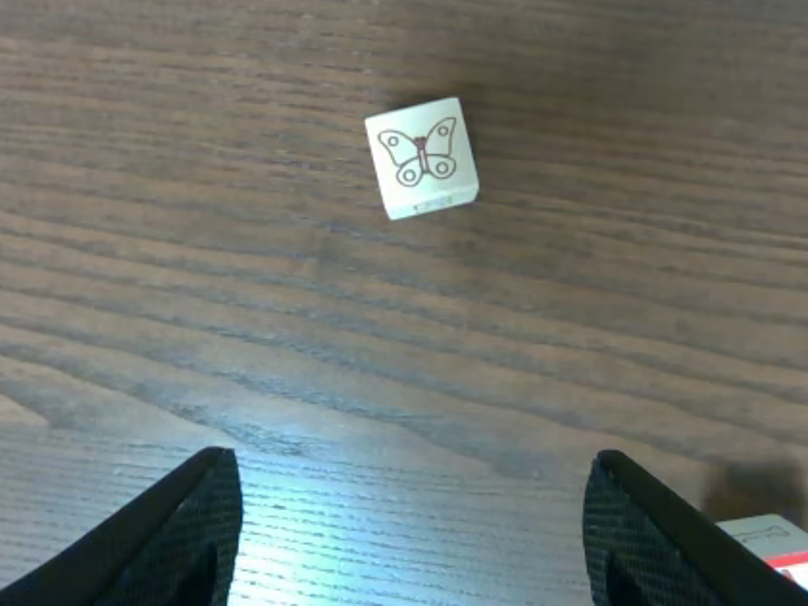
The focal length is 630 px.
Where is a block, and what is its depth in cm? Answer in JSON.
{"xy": [416, 135], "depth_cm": 19.4}
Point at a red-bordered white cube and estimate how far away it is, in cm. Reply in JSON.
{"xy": [772, 537], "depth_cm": 19.6}
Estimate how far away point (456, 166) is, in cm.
19.4
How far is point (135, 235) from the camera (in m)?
0.227
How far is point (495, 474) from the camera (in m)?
0.217
